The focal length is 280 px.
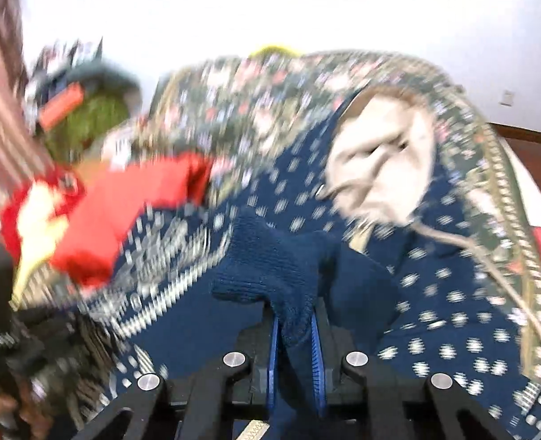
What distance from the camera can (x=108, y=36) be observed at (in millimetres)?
1164

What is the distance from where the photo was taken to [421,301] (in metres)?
0.194

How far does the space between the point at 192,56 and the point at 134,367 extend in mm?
1490

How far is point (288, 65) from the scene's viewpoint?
57.7 centimetres

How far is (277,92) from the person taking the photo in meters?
0.525

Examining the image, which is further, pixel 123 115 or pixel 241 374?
pixel 123 115

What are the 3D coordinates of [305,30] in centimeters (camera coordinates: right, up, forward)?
(14.6, 90.3, 107.1)

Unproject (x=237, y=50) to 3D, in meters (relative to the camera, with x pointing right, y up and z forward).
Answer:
(-0.182, 0.868, 1.211)

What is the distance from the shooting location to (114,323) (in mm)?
254

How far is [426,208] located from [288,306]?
19.3 cm

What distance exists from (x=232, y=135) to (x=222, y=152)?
38mm

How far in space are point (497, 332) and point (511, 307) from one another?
5.2 cm

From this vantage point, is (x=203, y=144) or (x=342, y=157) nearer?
(x=342, y=157)

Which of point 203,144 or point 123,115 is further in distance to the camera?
point 123,115

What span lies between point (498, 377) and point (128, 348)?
347 mm

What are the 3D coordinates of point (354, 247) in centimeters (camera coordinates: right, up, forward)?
(6.9, -2.2, 21.7)

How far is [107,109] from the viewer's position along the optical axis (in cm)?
135.2

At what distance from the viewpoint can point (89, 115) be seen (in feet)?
4.035

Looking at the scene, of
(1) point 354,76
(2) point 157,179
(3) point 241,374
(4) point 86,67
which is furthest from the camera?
(4) point 86,67

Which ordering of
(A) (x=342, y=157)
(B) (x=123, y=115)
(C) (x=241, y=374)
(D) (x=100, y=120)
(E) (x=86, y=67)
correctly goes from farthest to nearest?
(B) (x=123, y=115), (D) (x=100, y=120), (E) (x=86, y=67), (A) (x=342, y=157), (C) (x=241, y=374)

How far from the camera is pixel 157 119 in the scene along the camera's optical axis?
1.717 ft

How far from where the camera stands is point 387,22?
943 millimetres

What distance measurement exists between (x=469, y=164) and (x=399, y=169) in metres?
0.180
